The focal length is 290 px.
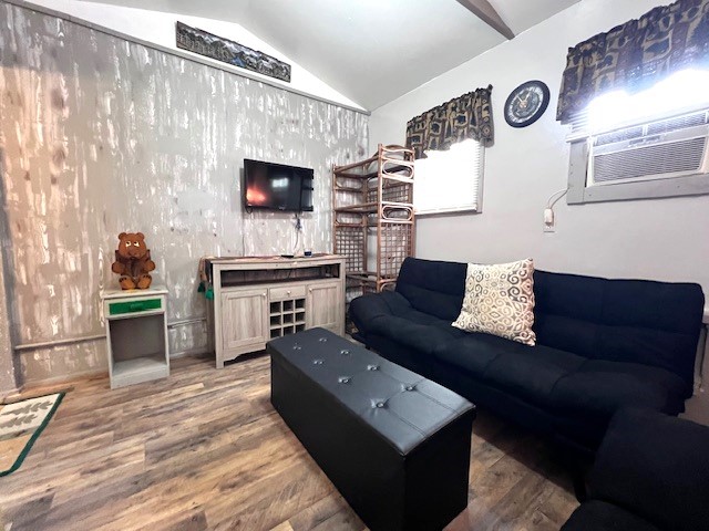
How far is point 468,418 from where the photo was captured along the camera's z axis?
1079mm

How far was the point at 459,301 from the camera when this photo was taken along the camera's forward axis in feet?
7.30

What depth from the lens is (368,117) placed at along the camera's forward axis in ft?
11.3

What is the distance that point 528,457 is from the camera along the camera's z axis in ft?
4.64

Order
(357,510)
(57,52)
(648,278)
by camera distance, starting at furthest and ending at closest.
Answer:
(57,52) → (648,278) → (357,510)

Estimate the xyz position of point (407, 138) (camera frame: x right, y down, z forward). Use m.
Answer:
(0.54, -1.29, 2.95)

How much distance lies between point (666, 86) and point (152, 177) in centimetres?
336

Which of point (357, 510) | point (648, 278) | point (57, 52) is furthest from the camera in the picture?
point (57, 52)

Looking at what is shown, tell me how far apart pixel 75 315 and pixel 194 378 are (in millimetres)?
976

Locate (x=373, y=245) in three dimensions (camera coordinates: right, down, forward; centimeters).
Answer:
(23, -24, 343)

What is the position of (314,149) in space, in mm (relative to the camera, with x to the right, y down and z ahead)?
(-430, -1230, 3080)

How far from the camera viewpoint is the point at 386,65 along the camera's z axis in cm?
265

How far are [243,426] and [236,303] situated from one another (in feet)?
3.34

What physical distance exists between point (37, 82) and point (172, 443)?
2460mm

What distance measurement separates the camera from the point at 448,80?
8.46ft

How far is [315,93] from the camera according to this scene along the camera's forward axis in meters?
3.02

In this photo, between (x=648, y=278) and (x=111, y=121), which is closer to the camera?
(x=648, y=278)

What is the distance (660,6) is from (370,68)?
195 centimetres

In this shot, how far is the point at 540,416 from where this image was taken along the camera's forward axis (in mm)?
1307

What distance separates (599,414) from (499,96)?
221 centimetres

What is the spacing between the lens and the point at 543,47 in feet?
6.48

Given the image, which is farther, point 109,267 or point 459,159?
point 459,159
